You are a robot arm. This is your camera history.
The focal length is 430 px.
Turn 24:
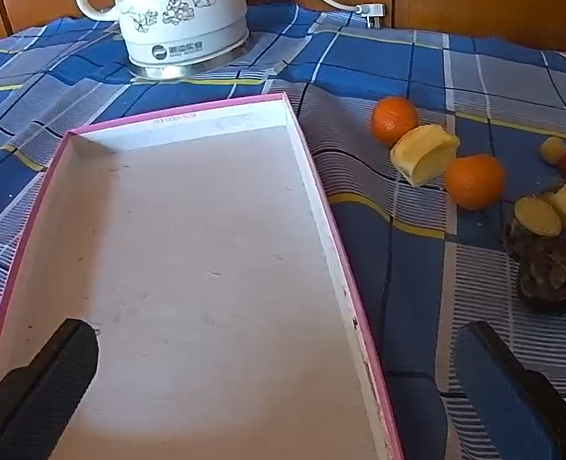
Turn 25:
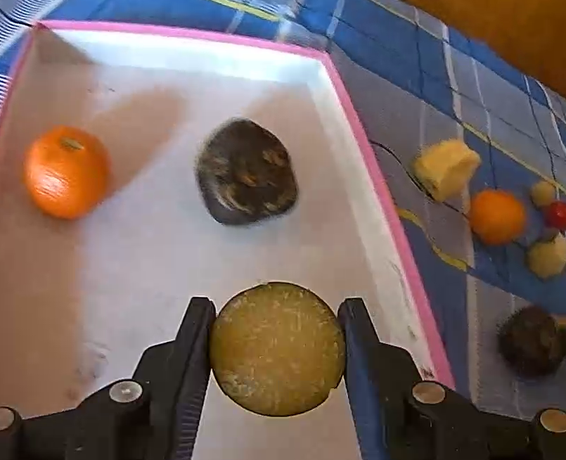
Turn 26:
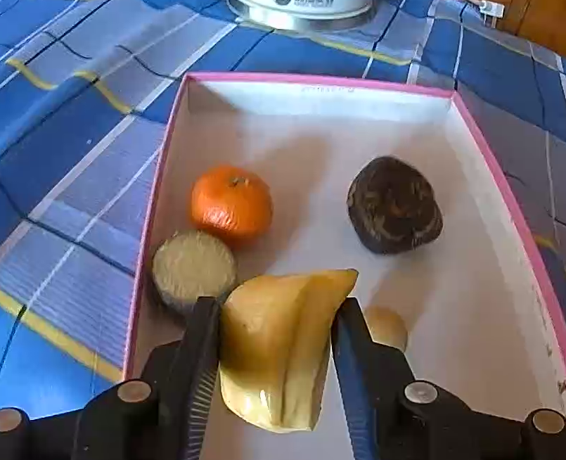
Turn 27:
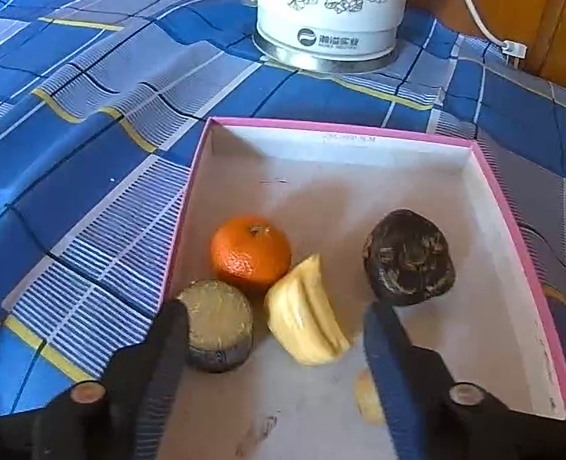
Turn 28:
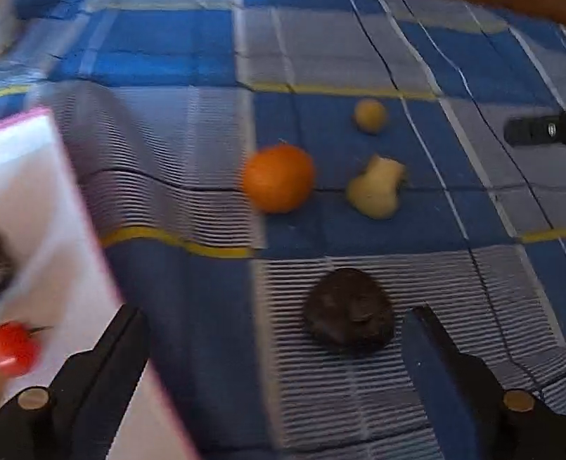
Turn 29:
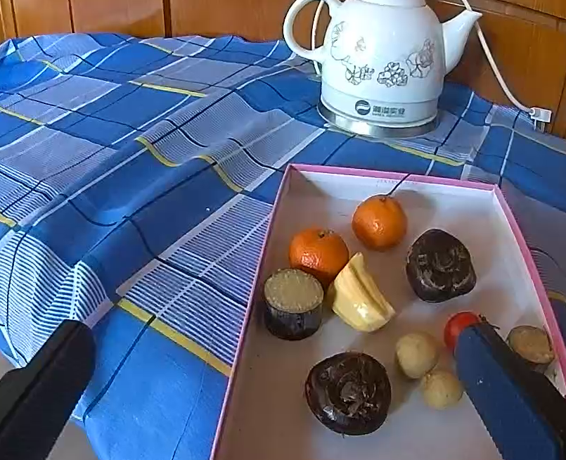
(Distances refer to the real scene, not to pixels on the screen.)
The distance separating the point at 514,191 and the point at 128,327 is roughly 36 cm.
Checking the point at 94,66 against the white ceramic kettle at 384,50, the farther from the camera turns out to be the point at 94,66.
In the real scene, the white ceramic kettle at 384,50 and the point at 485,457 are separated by 39 cm, point to point.
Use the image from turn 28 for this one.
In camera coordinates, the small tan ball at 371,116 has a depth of 31 cm.
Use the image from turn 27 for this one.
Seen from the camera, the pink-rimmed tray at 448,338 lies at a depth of 21 cm.
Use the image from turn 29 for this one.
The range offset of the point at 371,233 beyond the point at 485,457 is 12 cm.
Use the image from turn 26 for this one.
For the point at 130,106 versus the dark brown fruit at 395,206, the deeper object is the point at 130,106.
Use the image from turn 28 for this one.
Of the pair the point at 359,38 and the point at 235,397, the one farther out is the point at 359,38.
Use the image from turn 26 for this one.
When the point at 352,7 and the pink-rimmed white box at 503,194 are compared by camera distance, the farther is the point at 352,7.
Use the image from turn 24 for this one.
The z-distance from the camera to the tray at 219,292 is 24 cm.
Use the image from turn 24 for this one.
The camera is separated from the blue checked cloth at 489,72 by 42 cm.
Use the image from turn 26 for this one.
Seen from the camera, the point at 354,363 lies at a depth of 9 cm.
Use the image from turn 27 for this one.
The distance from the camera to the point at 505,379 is 19 cm.
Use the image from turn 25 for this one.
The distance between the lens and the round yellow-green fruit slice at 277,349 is 10 cm.
